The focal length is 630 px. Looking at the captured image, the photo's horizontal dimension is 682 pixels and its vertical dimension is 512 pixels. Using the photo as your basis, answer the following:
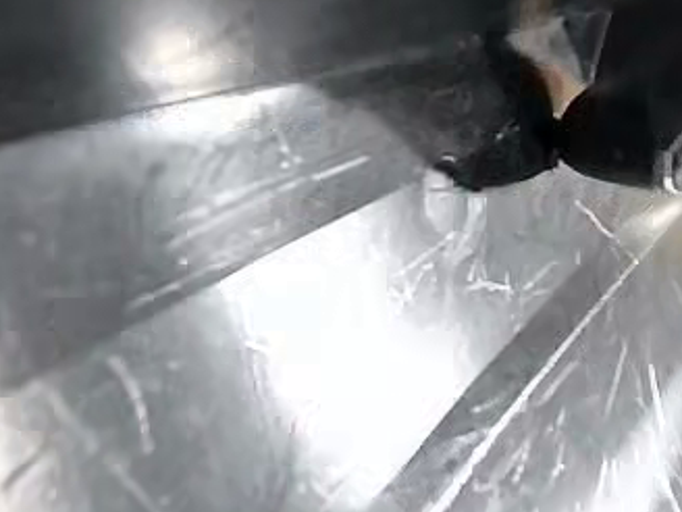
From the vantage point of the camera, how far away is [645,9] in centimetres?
6.5

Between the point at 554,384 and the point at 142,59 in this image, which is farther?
the point at 554,384

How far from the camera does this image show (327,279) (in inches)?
2.79

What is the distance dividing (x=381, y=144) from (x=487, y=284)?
0.027m

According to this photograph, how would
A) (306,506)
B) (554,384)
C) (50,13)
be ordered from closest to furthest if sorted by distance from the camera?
(50,13), (306,506), (554,384)

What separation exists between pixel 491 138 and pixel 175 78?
0.051 meters

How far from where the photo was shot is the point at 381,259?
0.251ft

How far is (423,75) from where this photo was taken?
82 millimetres

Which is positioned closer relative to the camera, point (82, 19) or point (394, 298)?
point (82, 19)

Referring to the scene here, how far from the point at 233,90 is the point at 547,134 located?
0.057 metres

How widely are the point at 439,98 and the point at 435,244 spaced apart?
0.020 meters

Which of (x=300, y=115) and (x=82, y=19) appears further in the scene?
(x=300, y=115)

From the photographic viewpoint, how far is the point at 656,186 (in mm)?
79

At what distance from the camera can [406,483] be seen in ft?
0.238

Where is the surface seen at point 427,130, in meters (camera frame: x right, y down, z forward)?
(0.012, -0.017, 0.082)

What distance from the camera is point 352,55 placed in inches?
2.75

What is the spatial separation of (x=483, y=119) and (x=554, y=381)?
1.58 inches

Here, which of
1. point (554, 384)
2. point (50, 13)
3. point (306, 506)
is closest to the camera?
point (50, 13)

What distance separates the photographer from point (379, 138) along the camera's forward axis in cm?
7.7

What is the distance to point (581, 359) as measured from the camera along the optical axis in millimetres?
101

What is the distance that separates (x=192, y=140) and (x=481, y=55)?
0.164 ft

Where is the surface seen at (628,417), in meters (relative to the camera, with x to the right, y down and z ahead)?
(0.047, 0.026, 0.106)

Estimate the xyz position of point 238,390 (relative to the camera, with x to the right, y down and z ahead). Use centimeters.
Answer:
(-1.0, 1.3, 6.2)
